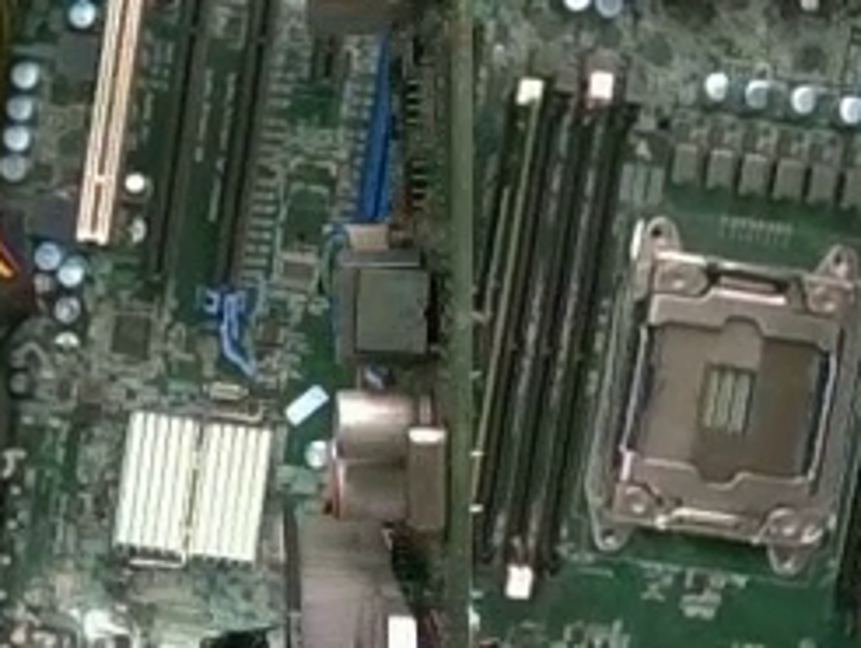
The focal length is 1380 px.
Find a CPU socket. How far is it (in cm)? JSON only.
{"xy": [733, 397], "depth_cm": 41.8}
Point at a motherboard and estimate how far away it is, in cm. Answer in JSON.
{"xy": [771, 131], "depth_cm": 41.5}
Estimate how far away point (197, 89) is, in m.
0.415
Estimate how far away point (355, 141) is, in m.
0.417
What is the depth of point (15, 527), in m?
0.425
